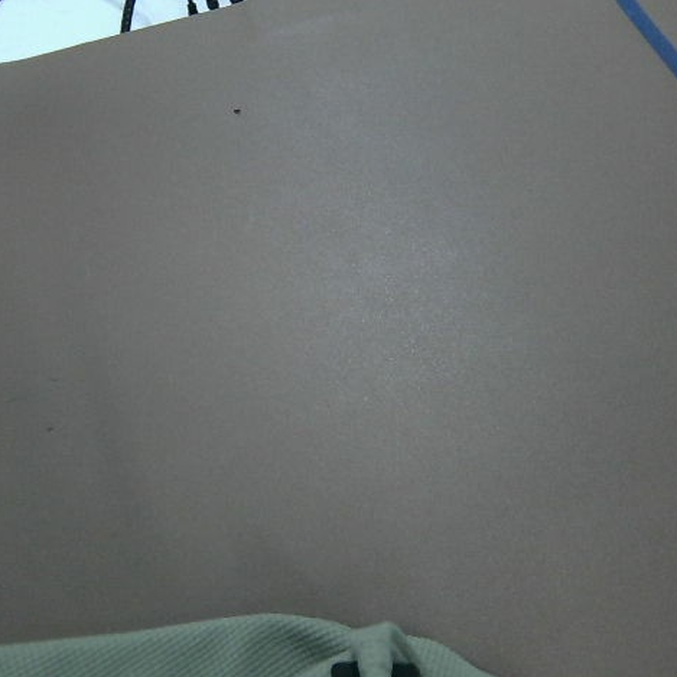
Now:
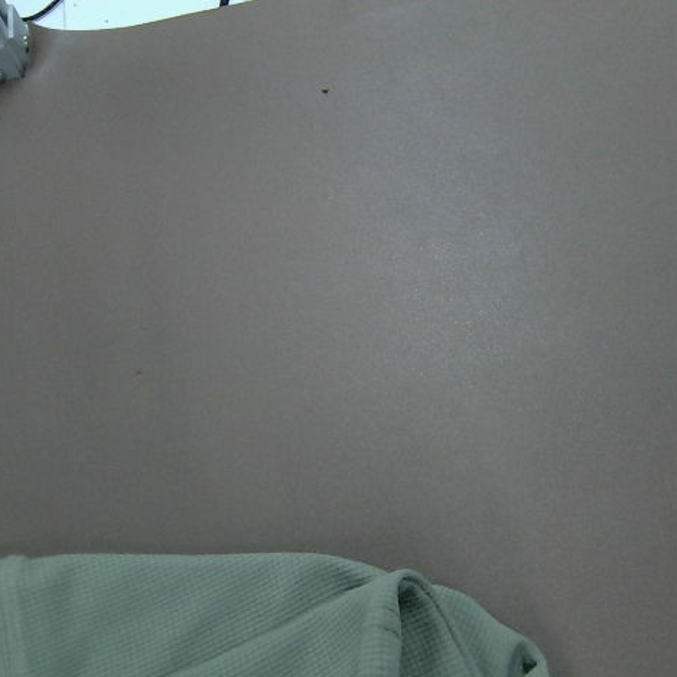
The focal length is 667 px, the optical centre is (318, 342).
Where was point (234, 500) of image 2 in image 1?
[169, 562]
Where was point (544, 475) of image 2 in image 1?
[509, 495]
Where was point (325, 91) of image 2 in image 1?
[237, 111]
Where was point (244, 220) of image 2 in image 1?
[159, 251]
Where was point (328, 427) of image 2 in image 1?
[269, 468]
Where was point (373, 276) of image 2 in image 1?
[304, 298]
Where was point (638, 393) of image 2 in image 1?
[597, 396]
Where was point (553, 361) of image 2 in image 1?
[504, 371]
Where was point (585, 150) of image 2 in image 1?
[511, 151]
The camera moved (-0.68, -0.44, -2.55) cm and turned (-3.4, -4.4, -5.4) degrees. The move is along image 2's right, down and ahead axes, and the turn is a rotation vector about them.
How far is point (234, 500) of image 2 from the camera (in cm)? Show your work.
Match in image 1: (169, 562)
Lens distortion: small
With the camera's turn undone = (169, 562) rotated by (3.4, 4.4, 5.4) degrees = (206, 504)
Shift in x = 206 − 234 = -28 px
Pixels from centre = 206 − 318 = -112 px
Depth = (focal length × move right − pixels from centre × move ahead) ÷ shift = (667 × (-0.68) − (-112) × (-2.55)) ÷ (-28) = (-453.56 − 285.6) ÷ (-28) = -739.16 ÷ (-28) = 26.4 cm
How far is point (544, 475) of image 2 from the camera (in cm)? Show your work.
Match in image 1: (509, 495)
Lens distortion: small
With the camera's turn undone = (509, 495) rotated by (3.4, 4.4, 5.4) degrees = (549, 477)
Shift in x = 549 − 544 = 5 px, too small to triangulate
Depth by eye ≈ 26.1 cm
